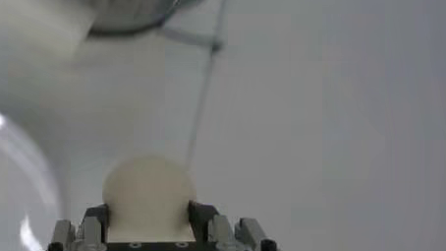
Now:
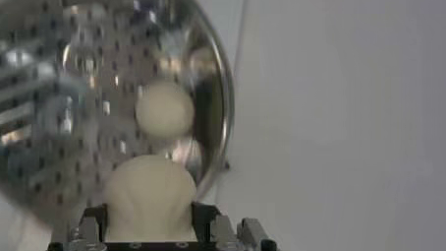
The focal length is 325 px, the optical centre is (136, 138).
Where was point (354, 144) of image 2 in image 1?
[347, 56]
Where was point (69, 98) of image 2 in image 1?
out of view
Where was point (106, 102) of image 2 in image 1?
out of view
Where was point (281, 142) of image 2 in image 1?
[277, 38]
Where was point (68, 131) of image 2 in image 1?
out of view
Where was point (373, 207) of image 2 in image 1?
[359, 122]
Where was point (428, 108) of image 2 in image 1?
[419, 35]
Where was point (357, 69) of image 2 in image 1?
out of view
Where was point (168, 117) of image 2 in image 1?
out of view
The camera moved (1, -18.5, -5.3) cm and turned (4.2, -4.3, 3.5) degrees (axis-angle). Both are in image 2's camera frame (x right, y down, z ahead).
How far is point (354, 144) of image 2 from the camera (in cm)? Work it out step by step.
Same point in image 1: (347, 56)
Lens distortion: small
Corrected for the turn = (347, 56) rotated by (-4.2, 4.3, -3.5) degrees = (374, 63)
Parallax in y = 63 - 144 = -81 px
Pixels from centre = 63 - 138 = -75 px
Depth = (focal length * move down - pixels from centre * move ahead) / parallax = (325 * (-18.5) - (-75) * (-5.3)) / (-81) = (-6012.5 - 397.5) / (-81) = -6410 / (-81) = 79.1 cm
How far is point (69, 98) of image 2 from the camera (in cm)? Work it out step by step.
Same point in image 1: out of view, so can't triangulate
Depth by eye ~ 38.3 cm
